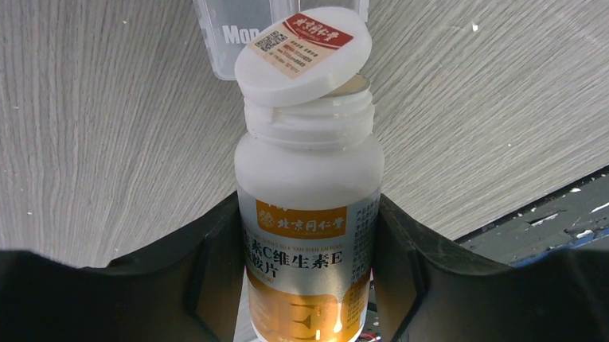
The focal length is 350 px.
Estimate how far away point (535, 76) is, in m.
0.154
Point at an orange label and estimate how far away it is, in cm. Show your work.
Position in the image: (289, 223)
Opposite edges: (257, 218), (346, 224)
Size in the image = sqrt((346 - 257)^2 + (224 - 218)^2) = 89 px
Physical size: about 2.6 cm
Distance = focal length * physical size / size in the image = 350 * 2.6 / 89 = 10.2 cm
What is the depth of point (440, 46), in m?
0.146
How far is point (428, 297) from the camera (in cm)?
6.7
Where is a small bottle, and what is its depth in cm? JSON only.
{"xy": [310, 155], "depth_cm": 9.4}
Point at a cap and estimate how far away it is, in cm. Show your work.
Position in the image: (307, 53)
Opposite edges: (240, 87), (366, 27)
Size in the image = sqrt((366 - 240)^2 + (87 - 27)^2) = 140 px
Physical size: about 3.6 cm
Distance = focal length * physical size / size in the image = 350 * 3.6 / 140 = 9.0 cm
